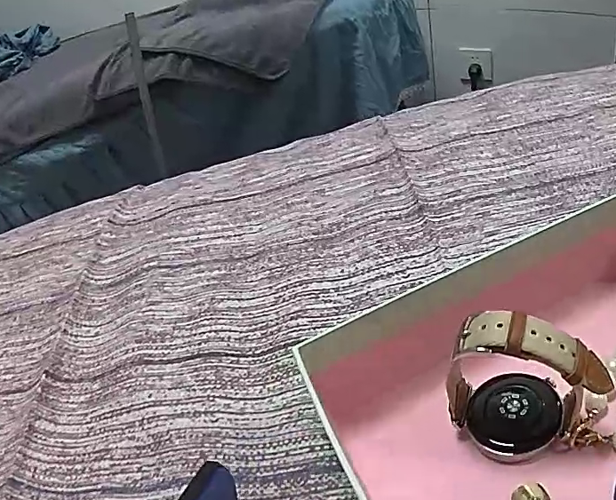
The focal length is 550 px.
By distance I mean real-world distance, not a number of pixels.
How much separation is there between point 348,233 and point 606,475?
0.213 meters

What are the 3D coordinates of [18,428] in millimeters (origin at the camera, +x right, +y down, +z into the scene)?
(-163, 89, 258)

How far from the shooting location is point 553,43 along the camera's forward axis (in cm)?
122.3

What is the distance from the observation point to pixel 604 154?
0.331 metres

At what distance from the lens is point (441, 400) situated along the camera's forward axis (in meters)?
0.223

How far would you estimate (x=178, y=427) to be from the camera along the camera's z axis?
242mm

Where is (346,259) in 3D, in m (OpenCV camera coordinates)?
(0.022, 0.006, 0.320)

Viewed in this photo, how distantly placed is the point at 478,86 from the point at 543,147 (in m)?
1.099

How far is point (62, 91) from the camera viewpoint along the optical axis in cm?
95.2

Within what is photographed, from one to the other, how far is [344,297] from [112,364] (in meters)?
0.137

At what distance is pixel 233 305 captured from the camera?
31.2 cm

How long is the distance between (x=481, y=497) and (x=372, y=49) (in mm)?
830

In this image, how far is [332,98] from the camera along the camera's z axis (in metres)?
0.881

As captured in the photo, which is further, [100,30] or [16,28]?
[16,28]

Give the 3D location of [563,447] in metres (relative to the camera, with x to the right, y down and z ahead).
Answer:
(0.098, 0.077, 0.186)

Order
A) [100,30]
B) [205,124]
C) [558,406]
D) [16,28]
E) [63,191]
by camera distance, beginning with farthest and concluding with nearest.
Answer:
[16,28] > [100,30] > [63,191] > [205,124] > [558,406]

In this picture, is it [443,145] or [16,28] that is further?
[16,28]

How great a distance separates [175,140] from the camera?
85.7 centimetres

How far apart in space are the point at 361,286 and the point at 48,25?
194.9 cm

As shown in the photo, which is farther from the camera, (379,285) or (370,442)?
(379,285)

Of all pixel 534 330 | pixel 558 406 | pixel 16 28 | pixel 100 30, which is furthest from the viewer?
pixel 16 28

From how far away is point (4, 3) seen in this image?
68.16 inches

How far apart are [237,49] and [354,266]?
23.29 inches
